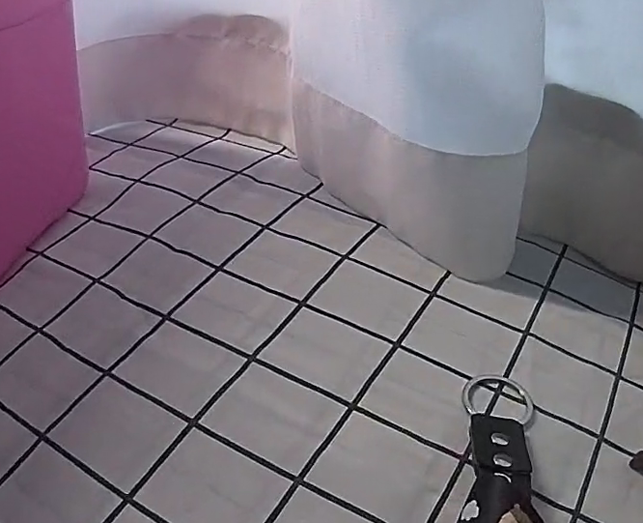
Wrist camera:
How much distance separates the camera from the spot at pixel x=641, y=215?
=> approximately 11.1 inches
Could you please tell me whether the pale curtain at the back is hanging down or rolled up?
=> Hanging down
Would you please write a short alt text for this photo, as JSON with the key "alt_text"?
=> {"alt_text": "A black keyring fob on a white cloth with a black grid pattern, with a pink object on the left and pale curtains behind."}
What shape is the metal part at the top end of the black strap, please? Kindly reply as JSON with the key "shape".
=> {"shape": "ring"}
Determine whether the spot at pixel x=73, y=93 or the white checked cloth @ x=228, y=473 is closer to the camera.
=> the white checked cloth @ x=228, y=473
As seen in the photo, which lies farther from the camera: the spot at pixel x=618, y=248 or the spot at pixel x=371, y=18?
=> the spot at pixel x=618, y=248
